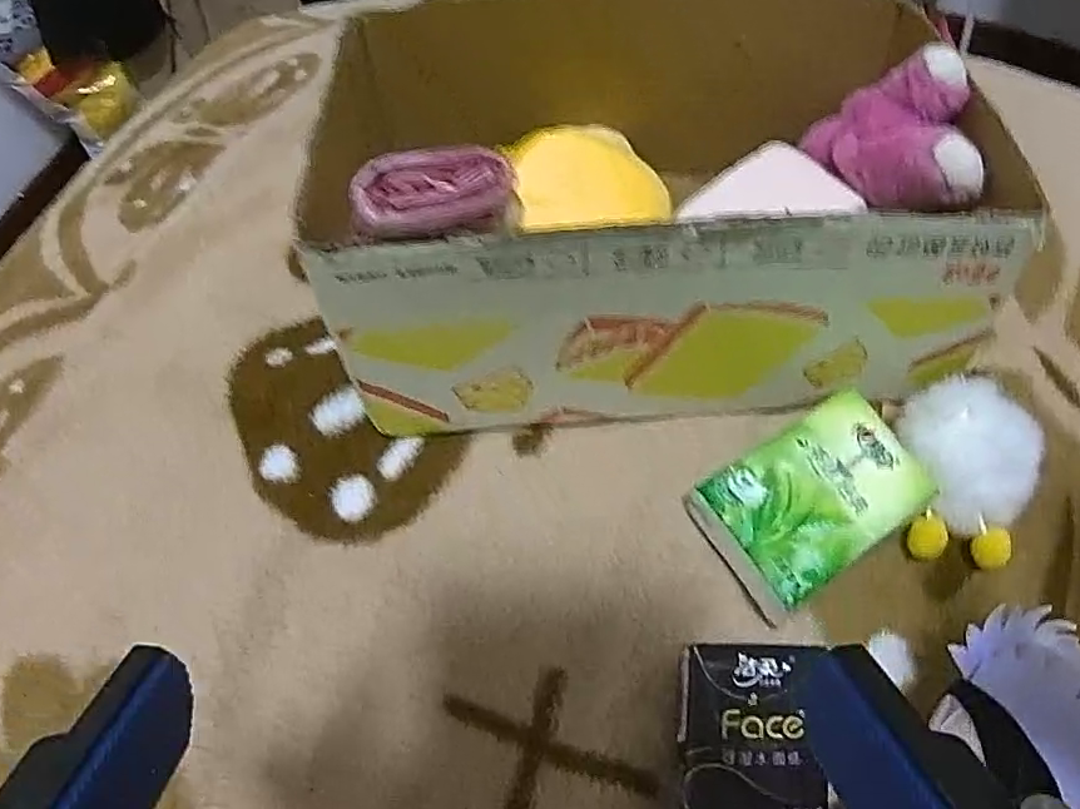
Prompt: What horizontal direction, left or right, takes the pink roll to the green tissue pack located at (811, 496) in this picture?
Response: right

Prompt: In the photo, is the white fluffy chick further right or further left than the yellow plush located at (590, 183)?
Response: right

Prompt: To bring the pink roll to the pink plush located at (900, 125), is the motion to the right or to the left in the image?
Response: right

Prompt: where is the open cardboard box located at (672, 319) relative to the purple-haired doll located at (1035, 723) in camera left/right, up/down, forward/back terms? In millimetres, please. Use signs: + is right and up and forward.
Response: -101, 121, 69

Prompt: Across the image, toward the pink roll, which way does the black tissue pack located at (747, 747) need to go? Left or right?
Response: left

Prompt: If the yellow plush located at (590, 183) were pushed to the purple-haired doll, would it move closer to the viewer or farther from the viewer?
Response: closer

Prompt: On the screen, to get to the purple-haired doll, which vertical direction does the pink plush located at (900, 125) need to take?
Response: down

